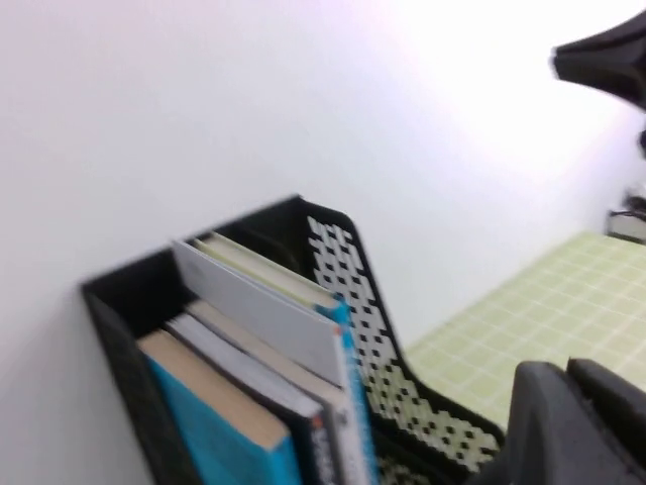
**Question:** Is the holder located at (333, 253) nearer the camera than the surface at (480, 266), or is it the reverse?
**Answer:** The holder located at (333, 253) is in front.

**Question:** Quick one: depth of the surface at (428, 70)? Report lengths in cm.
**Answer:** Its depth is about 75.3 centimeters.

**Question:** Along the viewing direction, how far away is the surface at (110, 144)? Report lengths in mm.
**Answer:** Depth: 513 millimeters.

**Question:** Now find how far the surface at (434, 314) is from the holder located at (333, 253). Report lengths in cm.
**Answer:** My estimate is 29.8 centimeters.

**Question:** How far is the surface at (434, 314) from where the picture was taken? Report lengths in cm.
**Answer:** Estimated at 89.3 centimeters.

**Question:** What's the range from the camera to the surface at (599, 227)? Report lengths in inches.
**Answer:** Looks like 45.8 inches.

